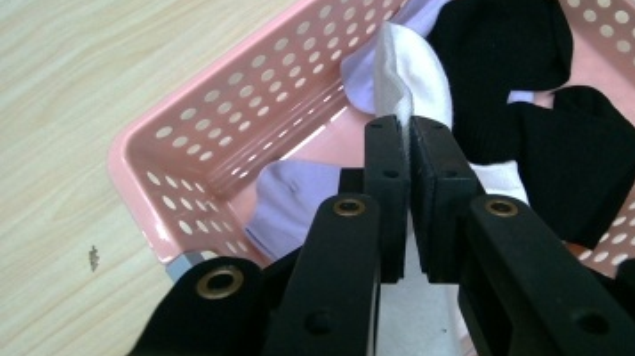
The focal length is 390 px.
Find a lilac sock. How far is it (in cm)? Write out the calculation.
Position in the image: (297, 182)
Opposite edges: (257, 245), (312, 162)
Span in the image = √((312 − 257)² + (245 − 162)²) = 100 px
Physical span ≈ 6.1 cm
Depth = focal length × physical span / span in the image = 390 × 6.1 / 100 = 23.8 cm
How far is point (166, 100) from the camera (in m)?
0.184
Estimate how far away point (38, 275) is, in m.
0.246
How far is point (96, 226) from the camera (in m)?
0.252
